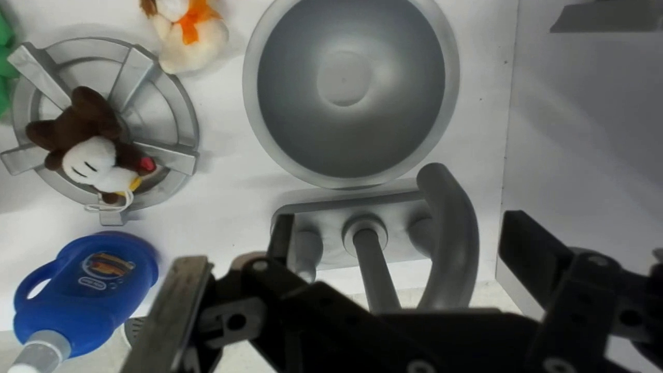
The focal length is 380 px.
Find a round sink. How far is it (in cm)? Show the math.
Pixel: (343, 140)
Edges: (243, 94), (458, 94)
Size in the image = 458 − 243 = 215 px
Real size ≈ 16.3 cm
Depth = focal length × real size / size in the image = 380 × 16.3 / 215 = 28.8 cm
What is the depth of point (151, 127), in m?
0.283
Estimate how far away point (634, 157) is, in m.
0.198
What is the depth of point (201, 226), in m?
0.319
